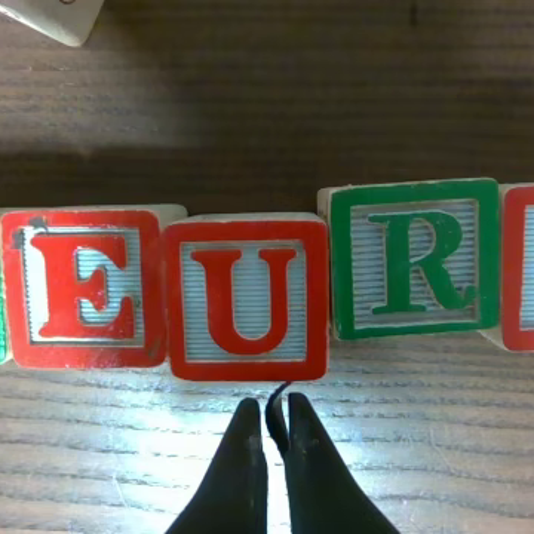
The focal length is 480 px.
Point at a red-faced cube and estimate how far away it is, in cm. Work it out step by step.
Position in the image: (245, 260)
Endpoints: (245, 216), (249, 380)
Span in pixels = sqrt((249 - 245)**2 + (380 - 216)**2) = 164 px
Real span ~ 3.1 cm
Distance = focal length * real span / span in pixels = 480 * 3.1 / 164 = 9.1 cm
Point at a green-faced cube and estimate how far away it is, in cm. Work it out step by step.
Position in the image: (413, 230)
Endpoints: (332, 264), (498, 251)
Span in pixels = sqrt((498 - 332)**2 + (264 - 251)**2) = 167 px
Real span ~ 2.9 cm
Distance = focal length * real span / span in pixels = 480 * 2.9 / 167 = 8.3 cm
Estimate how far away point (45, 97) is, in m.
0.114
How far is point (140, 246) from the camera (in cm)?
8.8
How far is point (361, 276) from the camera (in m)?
0.087
